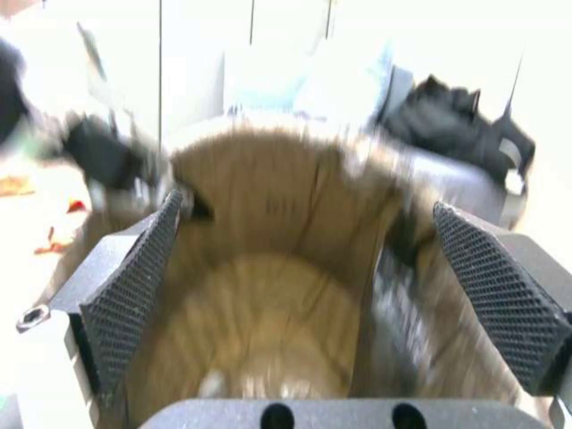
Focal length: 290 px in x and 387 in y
Measured from the camera, the closer of point 276,87 and point 322,72 is point 322,72.
Point 143,45 appears at a camera distance of 1.69 metres.
Measured point to point, point 295,83 and point 322,72 are 0.31 metres apart.
Point 193,86 lies at roughly 1.84 metres from the camera.
Between point 295,83 and point 368,230, the one that comes first in depth is point 368,230.
Going straight from point 276,87 to point 368,230 covers 1.66 metres.
As far as I can tell, point 363,87 is 1.29 metres from the camera.
The estimated distance from point 193,86 to point 363,87 is 1.09 metres.
